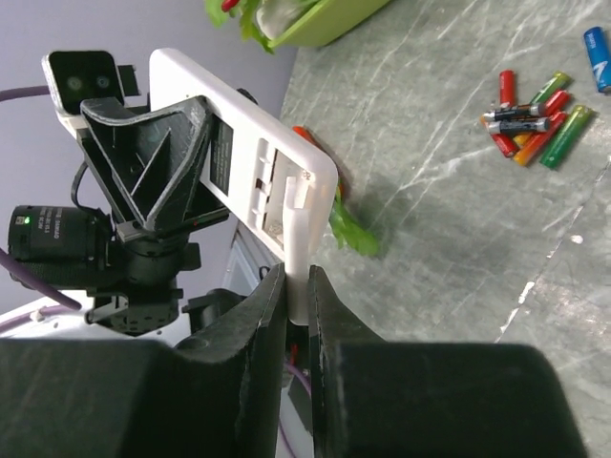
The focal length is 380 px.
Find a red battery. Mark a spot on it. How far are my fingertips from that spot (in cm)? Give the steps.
Where the fingertips would meet: at (299, 273), depth ≈ 14.9 cm
Red battery: at (508, 76), depth ≈ 28.8 cm
Forward = object depth − fingertip depth = 28.8 − 14.9 = 13.9 cm
Right of the fingertips ≈ 15.7 cm
Down from the fingertips ≈ -13.5 cm
Distance = √(forward² + right² + down²) = √(13.9² + 15.7² + (-13.5)²) = 24.9 cm
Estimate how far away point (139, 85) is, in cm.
57.8
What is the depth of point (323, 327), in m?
0.084
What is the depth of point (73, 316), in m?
0.337
